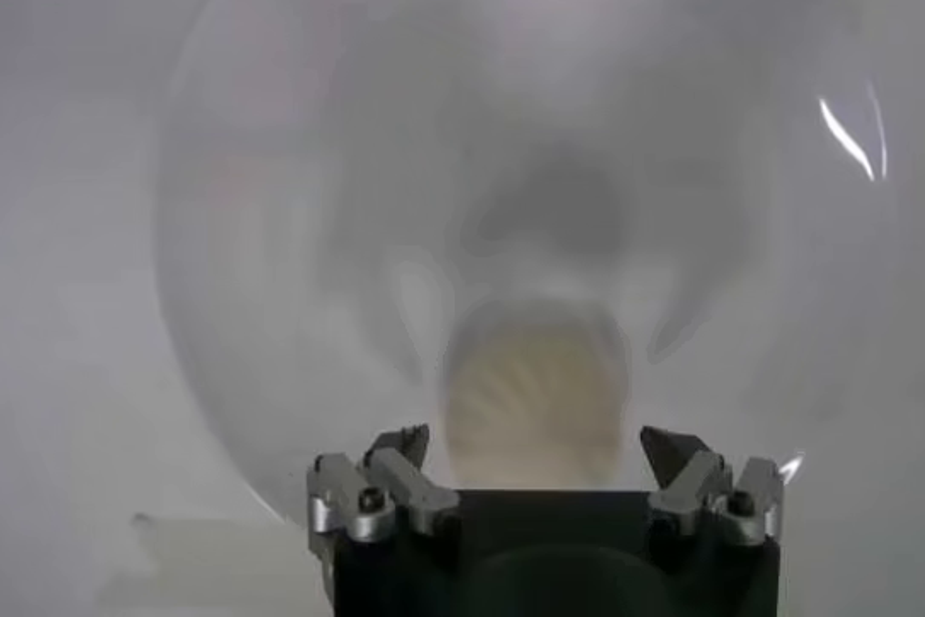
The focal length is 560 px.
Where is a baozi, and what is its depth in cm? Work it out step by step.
Location: (535, 391)
Endpoints: (447, 407), (620, 407)
Apparent size = 620 − 447 = 173 px
Actual size ≈ 8.3 cm
Distance = focal length × actual size / apparent size = 560 × 8.3 / 173 = 26.9 cm
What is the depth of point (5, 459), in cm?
23.1
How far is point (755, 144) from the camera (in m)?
0.262
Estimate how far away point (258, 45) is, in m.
0.214
